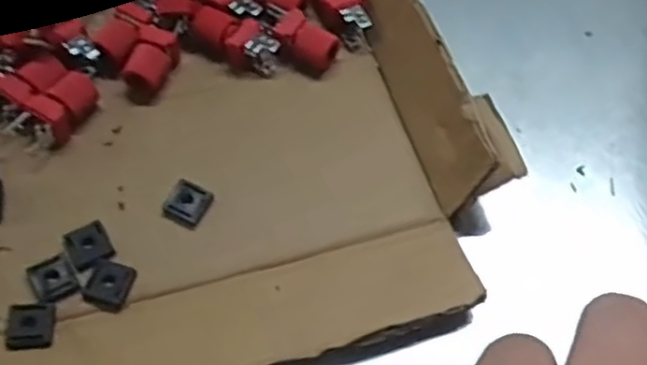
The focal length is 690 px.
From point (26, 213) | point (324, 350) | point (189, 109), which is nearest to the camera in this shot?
point (324, 350)

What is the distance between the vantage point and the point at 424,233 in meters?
0.233

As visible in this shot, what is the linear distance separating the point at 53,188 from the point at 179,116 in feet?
0.166

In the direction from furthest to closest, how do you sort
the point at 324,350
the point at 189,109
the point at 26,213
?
the point at 189,109, the point at 26,213, the point at 324,350

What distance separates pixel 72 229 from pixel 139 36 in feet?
0.251

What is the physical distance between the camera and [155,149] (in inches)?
9.72

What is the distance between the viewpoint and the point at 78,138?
9.73 inches

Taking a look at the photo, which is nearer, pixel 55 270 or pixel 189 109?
pixel 55 270

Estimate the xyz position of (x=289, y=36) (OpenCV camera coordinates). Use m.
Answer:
(-0.013, -0.055, 0.261)

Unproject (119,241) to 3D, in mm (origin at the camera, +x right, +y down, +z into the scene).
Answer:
(-68, 20, 229)

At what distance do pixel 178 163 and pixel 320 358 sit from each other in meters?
0.085

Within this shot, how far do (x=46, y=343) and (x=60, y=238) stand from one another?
0.035 metres

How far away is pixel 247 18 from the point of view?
0.262 meters

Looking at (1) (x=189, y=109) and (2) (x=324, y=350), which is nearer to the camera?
(2) (x=324, y=350)

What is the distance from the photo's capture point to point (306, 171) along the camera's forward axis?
0.244 m

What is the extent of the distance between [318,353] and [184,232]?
0.204 ft

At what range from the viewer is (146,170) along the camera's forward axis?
24.3 cm

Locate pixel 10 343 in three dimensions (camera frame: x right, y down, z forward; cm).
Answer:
(-9.4, 4.8, 20.6)

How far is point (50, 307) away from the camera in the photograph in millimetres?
216

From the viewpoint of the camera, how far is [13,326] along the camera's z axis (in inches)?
8.19

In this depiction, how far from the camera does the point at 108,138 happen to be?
249 mm

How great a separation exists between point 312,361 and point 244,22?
0.130 m

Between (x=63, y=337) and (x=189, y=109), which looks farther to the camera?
(x=189, y=109)
